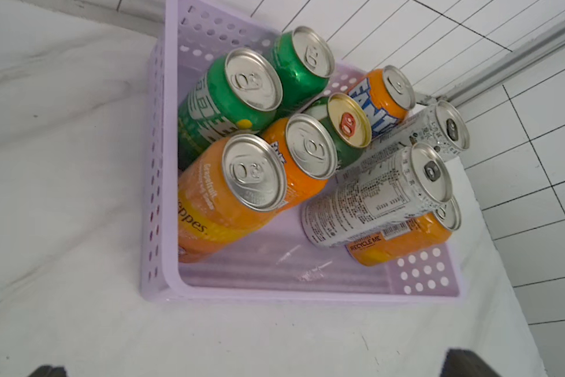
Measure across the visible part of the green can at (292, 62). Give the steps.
Real size ≈ 6.0 cm
Opposite edges: (279, 36), (310, 98)
Apparent size = sqrt((310 - 279)^2 + (98 - 36)^2) = 69 px
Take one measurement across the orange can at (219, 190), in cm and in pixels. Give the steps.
Real size ≈ 6.0 cm
Opposite edges: (200, 155), (243, 236)
Apparent size = sqrt((243 - 200)^2 + (236 - 155)^2) = 92 px
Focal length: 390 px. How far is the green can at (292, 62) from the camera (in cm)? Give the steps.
Distance = focal length * real size / apparent size = 390 * 6.0 / 69 = 33.9 cm
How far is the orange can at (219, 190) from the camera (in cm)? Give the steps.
Distance = focal length * real size / apparent size = 390 * 6.0 / 92 = 25.4 cm
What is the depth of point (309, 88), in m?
0.36
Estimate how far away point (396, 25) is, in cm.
55.9
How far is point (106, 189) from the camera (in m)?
0.33
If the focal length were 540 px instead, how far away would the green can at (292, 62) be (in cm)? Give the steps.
Distance = focal length * real size / apparent size = 540 * 6.0 / 69 = 47.0 cm
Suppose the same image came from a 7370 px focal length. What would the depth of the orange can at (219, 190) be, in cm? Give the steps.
Distance = focal length * real size / apparent size = 7370 * 6.0 / 92 = 480.7 cm
